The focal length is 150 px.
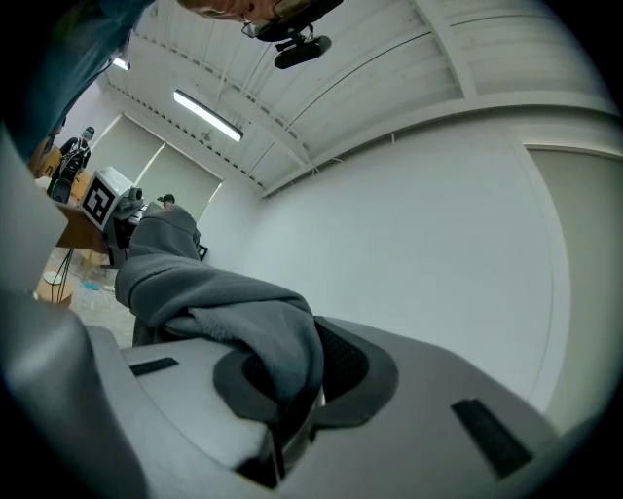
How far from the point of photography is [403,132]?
1088mm

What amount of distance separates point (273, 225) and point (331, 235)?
4.297 feet

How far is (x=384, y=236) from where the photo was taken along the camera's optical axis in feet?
2.760

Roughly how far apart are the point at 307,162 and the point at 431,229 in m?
1.779

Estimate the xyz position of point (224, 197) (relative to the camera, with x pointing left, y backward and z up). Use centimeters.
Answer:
(195.2, -285.0, 110.1)

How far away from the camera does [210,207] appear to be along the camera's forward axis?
269.2 cm

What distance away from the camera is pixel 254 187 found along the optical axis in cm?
317.2

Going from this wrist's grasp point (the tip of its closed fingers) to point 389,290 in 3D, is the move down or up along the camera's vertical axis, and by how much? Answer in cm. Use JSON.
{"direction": "down", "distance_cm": 16.5}

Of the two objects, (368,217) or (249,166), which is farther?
(249,166)

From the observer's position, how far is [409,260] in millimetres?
668

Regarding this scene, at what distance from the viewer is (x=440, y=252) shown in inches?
22.33

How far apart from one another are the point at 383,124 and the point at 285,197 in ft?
5.845

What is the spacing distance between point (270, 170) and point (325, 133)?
144.8 cm

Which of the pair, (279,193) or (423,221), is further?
(279,193)

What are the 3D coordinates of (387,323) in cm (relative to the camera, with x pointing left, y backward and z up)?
(-35.2, -60.7, -35.7)

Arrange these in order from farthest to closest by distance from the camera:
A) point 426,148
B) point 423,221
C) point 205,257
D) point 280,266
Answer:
1. point 205,257
2. point 280,266
3. point 426,148
4. point 423,221

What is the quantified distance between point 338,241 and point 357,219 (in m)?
0.219

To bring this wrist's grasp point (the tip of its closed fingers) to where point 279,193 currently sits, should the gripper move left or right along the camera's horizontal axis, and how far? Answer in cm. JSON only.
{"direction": "left", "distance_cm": 64.8}

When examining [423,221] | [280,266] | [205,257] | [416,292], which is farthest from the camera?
[205,257]

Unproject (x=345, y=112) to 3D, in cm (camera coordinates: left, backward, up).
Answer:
(-32.8, -118.9, 139.7)

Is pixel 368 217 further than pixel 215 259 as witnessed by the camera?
No

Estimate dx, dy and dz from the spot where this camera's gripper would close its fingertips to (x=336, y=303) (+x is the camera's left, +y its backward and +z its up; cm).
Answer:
(-14.8, -75.8, -29.1)

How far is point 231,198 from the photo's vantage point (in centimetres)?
293.4

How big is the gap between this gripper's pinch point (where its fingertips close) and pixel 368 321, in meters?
0.726

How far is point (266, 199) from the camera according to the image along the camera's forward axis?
3.276 m

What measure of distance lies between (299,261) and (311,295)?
15.60 inches

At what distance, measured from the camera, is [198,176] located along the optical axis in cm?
251.8
